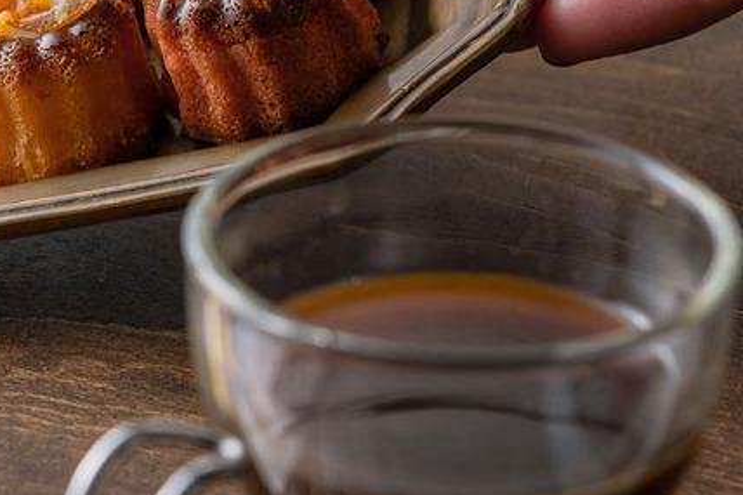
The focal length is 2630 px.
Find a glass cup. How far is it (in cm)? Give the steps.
Position in the image: (441, 362)
Edge pixels: (77, 471), (738, 273)
Size in pixels = sqrt((738 - 77)**2 + (471 - 273)**2) = 690 px
Physical size ~ 10.3 cm
Depth = focal length * physical size / size in pixels = 2630 * 10.3 / 690 = 39.3 cm
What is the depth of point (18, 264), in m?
0.506
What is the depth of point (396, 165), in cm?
41.9
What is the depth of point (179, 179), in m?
0.471
